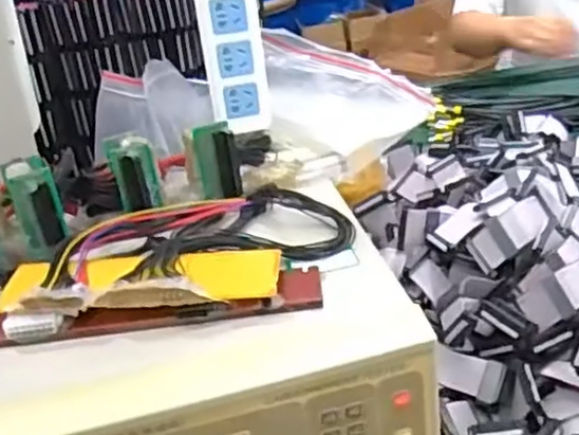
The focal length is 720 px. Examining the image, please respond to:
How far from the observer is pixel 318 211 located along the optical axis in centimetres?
57.2

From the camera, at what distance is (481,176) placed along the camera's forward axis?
0.72 metres

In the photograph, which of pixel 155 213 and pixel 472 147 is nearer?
pixel 155 213

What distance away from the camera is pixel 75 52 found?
3.139ft

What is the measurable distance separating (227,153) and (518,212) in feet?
0.84

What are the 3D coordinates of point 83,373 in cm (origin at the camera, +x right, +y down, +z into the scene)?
(-13.4, 10.1, 48.2)

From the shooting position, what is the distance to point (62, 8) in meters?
0.93

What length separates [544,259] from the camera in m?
0.58

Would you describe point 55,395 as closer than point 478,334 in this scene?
Yes

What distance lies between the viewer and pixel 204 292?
462 millimetres

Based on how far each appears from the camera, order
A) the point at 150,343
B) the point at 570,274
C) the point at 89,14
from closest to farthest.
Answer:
the point at 150,343 → the point at 570,274 → the point at 89,14

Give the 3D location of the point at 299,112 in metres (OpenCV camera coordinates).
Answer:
(0.012, -0.121, 0.833)

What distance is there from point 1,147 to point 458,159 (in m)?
0.48

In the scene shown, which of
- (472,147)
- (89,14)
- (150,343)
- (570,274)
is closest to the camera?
(150,343)

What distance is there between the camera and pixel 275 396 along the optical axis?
417 millimetres

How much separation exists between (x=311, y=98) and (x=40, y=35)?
37.2 cm

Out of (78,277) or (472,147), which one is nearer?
(78,277)

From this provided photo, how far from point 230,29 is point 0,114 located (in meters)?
0.25

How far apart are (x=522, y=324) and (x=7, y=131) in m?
0.53

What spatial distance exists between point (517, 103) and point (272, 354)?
3.008 feet

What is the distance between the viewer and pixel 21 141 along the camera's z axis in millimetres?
762

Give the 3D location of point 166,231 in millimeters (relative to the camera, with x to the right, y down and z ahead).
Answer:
(-95, 10, 562)

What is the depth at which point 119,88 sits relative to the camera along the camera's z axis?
72.5 cm
